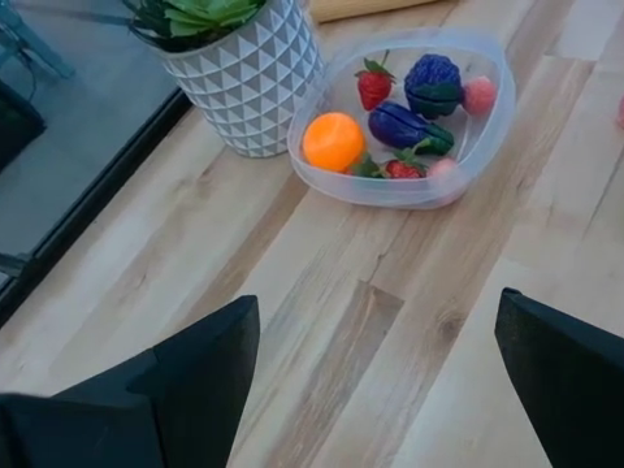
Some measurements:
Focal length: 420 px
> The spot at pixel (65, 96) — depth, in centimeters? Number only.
267
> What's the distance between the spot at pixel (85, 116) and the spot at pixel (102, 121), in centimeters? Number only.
19
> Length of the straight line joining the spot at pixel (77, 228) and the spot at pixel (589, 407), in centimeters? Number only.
51
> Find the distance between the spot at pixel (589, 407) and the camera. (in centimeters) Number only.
7
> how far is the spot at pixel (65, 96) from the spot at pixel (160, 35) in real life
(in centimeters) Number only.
279
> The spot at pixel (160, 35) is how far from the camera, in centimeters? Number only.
34
